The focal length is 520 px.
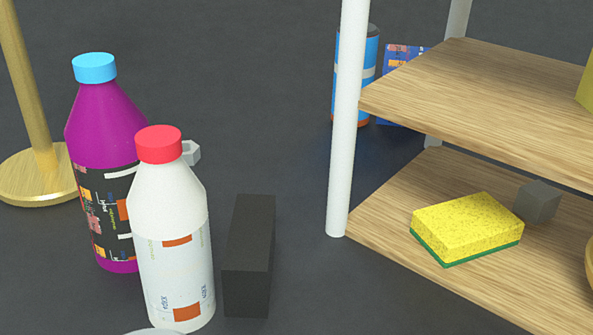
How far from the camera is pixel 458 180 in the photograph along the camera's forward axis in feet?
1.930

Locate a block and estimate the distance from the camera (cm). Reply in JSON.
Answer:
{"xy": [249, 257], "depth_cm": 40.9}

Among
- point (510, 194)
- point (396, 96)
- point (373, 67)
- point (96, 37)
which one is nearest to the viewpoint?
point (396, 96)

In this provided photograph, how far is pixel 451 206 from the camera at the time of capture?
502mm

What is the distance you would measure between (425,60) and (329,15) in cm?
64.2

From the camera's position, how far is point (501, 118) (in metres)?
0.413

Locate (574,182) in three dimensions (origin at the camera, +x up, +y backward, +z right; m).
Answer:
(-0.010, -0.347, 0.187)

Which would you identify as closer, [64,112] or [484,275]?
[484,275]

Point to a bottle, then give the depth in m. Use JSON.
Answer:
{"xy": [170, 233], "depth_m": 0.354}

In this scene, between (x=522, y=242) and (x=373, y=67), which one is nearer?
(x=522, y=242)

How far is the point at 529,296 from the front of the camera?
444 millimetres

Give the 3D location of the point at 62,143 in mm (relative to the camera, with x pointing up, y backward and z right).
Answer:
(29, -621, -282)

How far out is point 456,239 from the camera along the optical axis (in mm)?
462

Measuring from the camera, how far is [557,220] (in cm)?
53.2

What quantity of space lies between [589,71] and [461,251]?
18.5 centimetres

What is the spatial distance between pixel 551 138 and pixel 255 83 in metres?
0.507

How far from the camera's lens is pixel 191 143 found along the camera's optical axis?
623 mm

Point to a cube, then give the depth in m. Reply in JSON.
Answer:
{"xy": [537, 202], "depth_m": 0.514}

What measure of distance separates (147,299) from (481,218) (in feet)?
1.013

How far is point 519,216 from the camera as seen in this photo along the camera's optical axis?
0.537m
